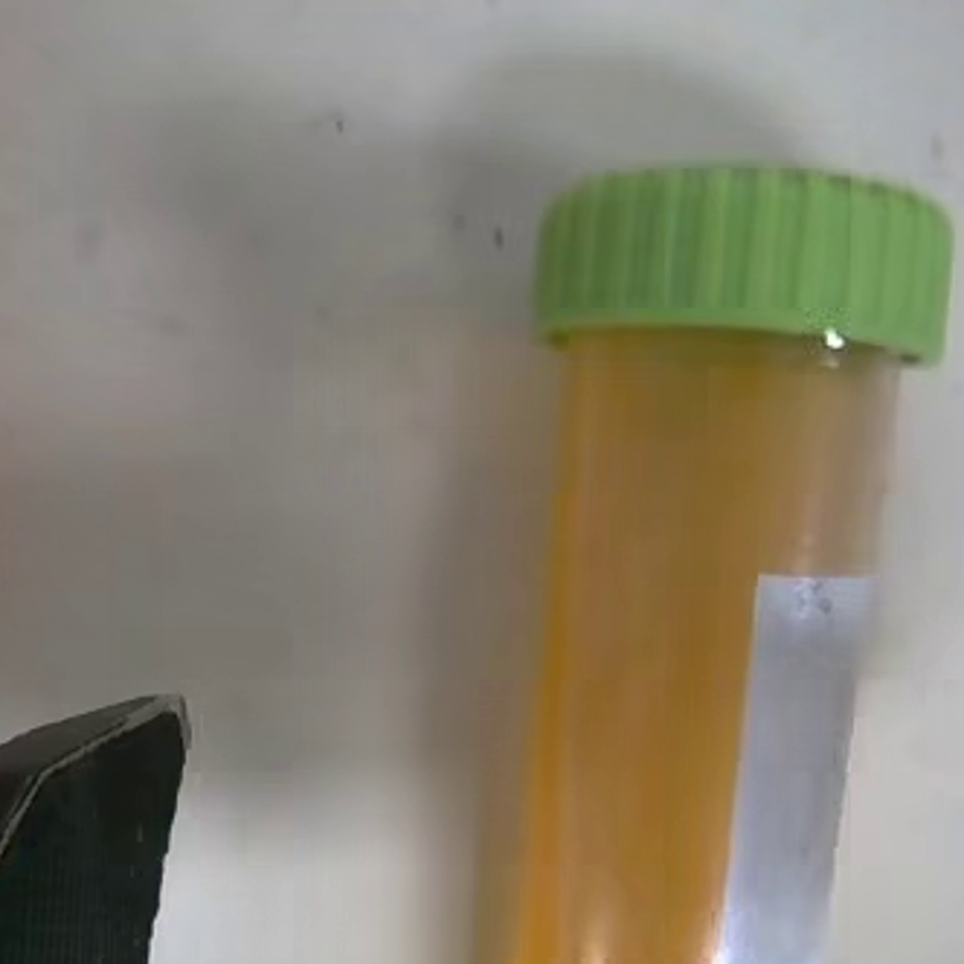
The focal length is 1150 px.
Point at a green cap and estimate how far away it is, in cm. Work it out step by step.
Pixel: (759, 248)
Endpoints: (541, 242), (949, 270)
Size in the image = √((949 − 541)² + (270 − 242)²) = 409 px
True size ≈ 3.5 cm
Depth = focal length × true size / size in the image = 1150 × 3.5 / 409 = 9.8 cm
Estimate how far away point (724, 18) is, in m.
0.110
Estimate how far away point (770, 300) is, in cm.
9.2
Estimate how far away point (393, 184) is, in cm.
11.0
